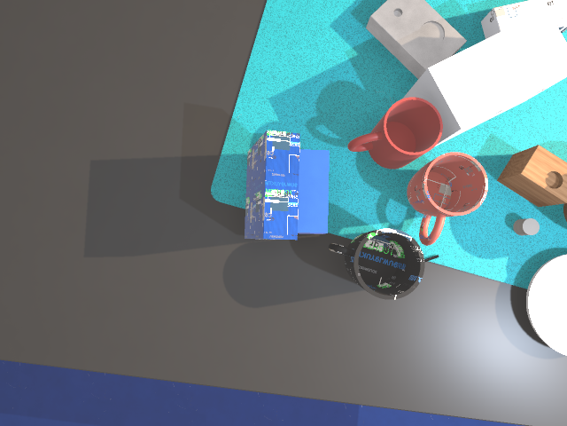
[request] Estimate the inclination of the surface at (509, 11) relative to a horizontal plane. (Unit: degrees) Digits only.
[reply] 0
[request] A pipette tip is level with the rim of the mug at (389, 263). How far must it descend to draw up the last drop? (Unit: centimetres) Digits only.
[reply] 7.8
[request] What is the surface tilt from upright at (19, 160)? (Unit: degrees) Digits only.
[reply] 90
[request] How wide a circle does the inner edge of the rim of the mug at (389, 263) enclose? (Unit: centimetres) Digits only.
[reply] 7.1
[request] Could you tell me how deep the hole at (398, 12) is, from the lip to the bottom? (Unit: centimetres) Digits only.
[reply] 0.5
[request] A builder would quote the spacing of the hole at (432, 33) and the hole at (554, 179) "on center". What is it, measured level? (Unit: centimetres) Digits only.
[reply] 24.4
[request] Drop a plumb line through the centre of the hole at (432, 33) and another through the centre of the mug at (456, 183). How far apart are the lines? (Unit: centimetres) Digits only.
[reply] 21.2
